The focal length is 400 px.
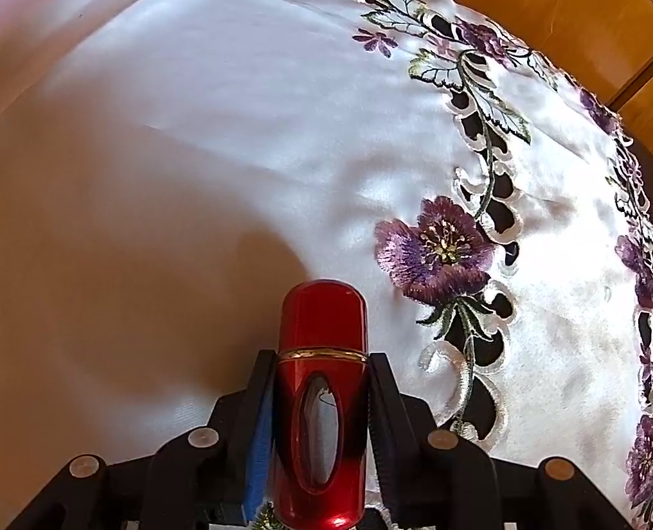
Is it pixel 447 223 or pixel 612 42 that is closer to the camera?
pixel 447 223

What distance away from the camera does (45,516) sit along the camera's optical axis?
0.159 feet

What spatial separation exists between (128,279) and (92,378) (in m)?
0.03

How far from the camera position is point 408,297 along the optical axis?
0.490 ft

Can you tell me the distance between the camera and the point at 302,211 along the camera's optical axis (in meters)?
0.15

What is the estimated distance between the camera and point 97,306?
10.9 centimetres

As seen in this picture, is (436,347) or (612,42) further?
(612,42)

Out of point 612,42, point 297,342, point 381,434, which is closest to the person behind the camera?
point 381,434

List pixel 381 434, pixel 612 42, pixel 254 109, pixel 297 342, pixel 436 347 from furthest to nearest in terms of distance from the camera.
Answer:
1. pixel 612 42
2. pixel 254 109
3. pixel 436 347
4. pixel 297 342
5. pixel 381 434

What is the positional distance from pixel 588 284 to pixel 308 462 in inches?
7.52

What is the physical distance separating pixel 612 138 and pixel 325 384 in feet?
1.26

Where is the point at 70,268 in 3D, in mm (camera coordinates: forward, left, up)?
(111, 84, -1)

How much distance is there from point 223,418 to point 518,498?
0.07 m

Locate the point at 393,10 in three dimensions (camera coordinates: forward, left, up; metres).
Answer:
(0.250, -0.051, 0.191)

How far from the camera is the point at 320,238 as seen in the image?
0.15 meters

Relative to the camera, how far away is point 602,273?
20.5cm

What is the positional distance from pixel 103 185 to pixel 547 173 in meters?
0.25

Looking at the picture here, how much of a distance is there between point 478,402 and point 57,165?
0.19 metres

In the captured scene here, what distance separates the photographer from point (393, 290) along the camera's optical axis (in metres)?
0.15

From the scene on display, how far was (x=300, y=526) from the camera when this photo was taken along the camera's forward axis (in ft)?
0.29

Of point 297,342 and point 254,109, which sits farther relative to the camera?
point 254,109

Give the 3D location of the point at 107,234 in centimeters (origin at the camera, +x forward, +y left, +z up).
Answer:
(12.0, 7.5, 1.0)

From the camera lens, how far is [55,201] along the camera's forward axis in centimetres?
11.7
